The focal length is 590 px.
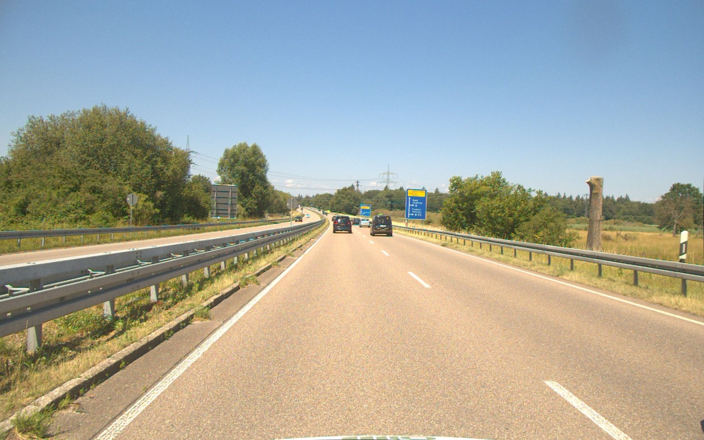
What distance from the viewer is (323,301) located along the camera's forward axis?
1113cm

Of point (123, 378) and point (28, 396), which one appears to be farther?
point (123, 378)

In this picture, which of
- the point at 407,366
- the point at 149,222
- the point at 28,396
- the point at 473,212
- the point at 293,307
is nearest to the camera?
the point at 28,396

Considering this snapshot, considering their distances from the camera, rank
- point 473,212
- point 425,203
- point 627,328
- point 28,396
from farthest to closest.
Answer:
1. point 425,203
2. point 473,212
3. point 627,328
4. point 28,396

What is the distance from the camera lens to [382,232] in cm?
5169

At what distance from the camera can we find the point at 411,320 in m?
9.00

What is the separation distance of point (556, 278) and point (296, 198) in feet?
83.3

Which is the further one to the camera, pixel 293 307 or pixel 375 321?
pixel 293 307

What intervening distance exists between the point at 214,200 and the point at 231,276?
60972mm

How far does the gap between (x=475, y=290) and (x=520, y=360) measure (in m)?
6.75

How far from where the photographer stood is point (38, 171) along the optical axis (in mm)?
43436

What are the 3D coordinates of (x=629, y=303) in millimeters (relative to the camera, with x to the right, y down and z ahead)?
(5224, 1595, 11399)

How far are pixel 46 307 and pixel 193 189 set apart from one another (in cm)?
6512

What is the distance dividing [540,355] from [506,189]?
125 ft

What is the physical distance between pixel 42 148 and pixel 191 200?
22.3 metres

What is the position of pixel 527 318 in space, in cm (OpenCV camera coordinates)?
(269, 154, 939)

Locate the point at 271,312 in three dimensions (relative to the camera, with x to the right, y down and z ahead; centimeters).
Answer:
(-142, 150, 971)

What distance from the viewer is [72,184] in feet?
146

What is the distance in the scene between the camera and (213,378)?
566 cm

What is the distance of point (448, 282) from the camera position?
1475 centimetres

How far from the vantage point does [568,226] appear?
39790 millimetres

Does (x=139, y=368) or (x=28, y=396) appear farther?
(x=139, y=368)

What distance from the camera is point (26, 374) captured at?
5.23 m
